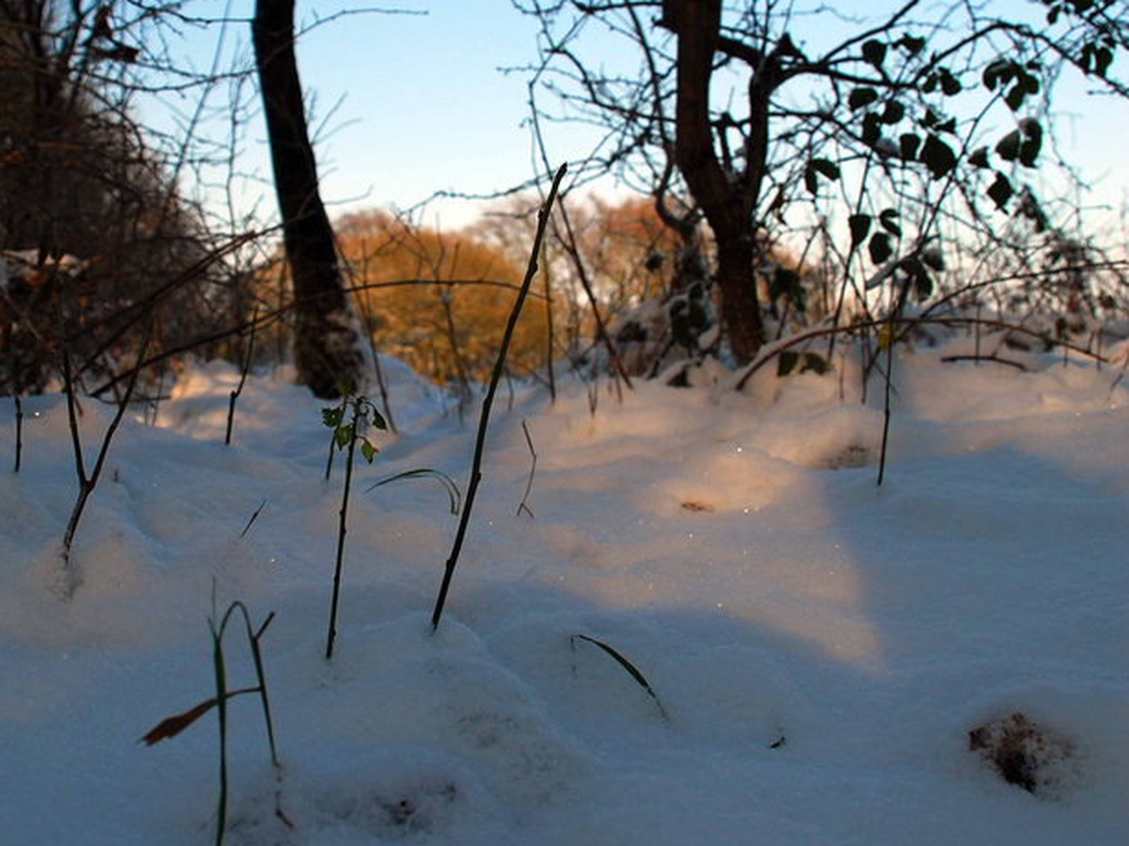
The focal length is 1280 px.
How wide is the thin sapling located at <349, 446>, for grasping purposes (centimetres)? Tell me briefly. 2.5 cm
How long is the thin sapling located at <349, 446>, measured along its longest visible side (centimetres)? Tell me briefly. About 16.0 cm, I think.
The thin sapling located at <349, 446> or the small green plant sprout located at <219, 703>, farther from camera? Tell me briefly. The thin sapling is further.
